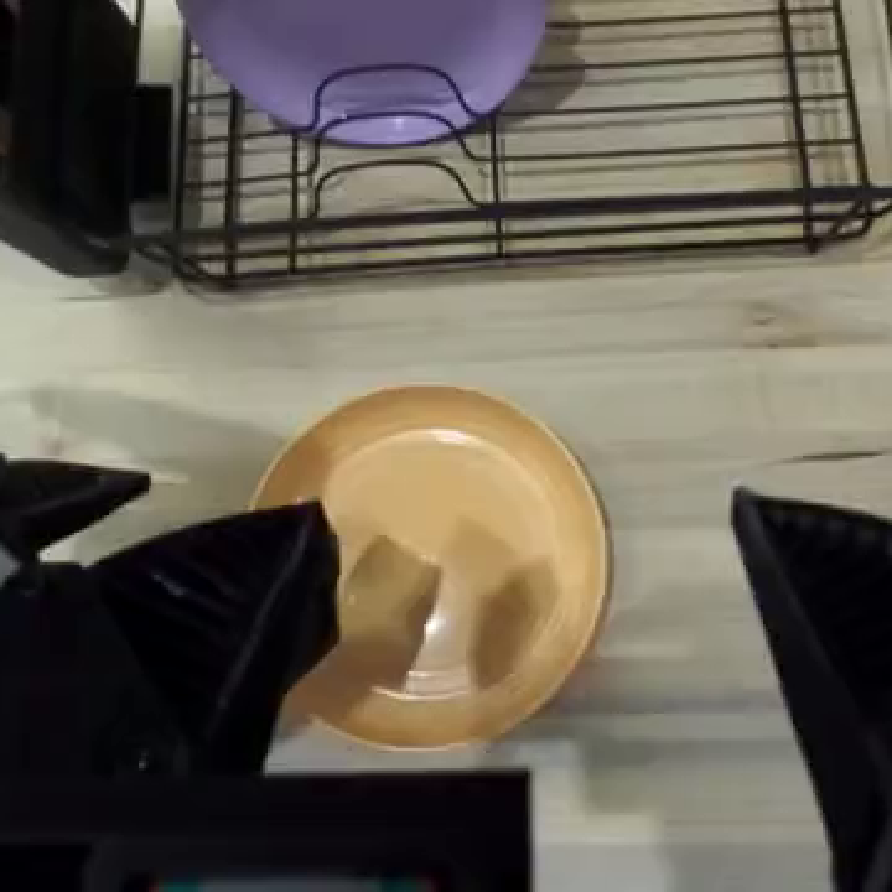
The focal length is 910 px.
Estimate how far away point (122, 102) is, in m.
0.462
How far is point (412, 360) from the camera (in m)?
0.480
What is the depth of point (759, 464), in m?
0.458
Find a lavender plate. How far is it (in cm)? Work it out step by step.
Position in the image: (362, 50)
Opposite edges: (219, 74), (524, 74)
Size in the image = 524 − 219 = 305 px
True size ≈ 15.5 cm
Distance = focal length × true size ÷ size in the image = 910 × 15.5 ÷ 305 = 46.2 cm
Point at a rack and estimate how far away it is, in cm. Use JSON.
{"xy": [531, 149], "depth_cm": 50.4}
